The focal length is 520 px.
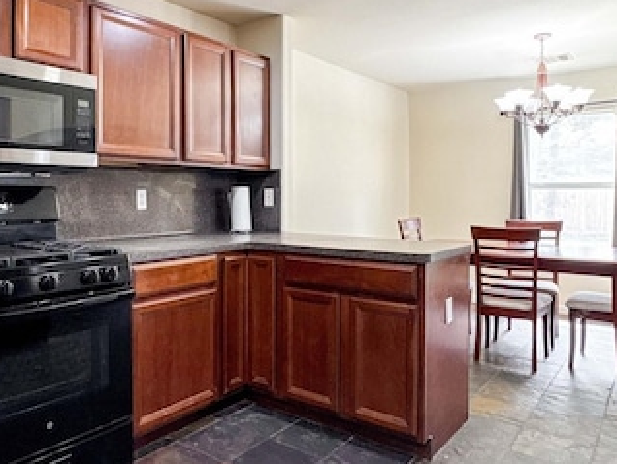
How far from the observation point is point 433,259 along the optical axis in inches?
97.1

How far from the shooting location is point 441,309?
2.61m

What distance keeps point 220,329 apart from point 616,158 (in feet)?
14.0

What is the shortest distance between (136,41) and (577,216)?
467 cm

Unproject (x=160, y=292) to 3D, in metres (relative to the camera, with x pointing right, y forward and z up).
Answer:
(-0.71, 2.44, -0.28)

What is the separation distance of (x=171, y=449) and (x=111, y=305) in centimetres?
83

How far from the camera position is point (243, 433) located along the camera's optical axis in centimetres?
269

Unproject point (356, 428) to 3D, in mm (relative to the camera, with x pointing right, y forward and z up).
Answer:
(202, 2725, -937)

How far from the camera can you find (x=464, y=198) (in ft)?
20.0

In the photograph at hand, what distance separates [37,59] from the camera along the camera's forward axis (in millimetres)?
2146

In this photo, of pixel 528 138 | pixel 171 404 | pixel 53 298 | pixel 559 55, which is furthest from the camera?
pixel 528 138

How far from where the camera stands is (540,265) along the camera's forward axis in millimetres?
3731

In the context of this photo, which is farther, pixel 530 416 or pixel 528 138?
pixel 528 138

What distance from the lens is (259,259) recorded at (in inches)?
114

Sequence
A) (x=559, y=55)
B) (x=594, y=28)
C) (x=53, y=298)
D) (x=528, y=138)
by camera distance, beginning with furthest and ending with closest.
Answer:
(x=528, y=138) → (x=559, y=55) → (x=594, y=28) → (x=53, y=298)

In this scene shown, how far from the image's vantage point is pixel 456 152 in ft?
20.0

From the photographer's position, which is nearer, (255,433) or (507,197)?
(255,433)

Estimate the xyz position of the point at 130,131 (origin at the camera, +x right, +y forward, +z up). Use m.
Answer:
(-0.94, 2.60, 0.53)

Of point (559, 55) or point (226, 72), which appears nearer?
point (226, 72)

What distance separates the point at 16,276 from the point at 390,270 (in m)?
1.58

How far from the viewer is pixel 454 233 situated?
20.5 feet

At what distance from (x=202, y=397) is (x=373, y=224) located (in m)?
3.46

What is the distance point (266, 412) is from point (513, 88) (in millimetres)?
4330
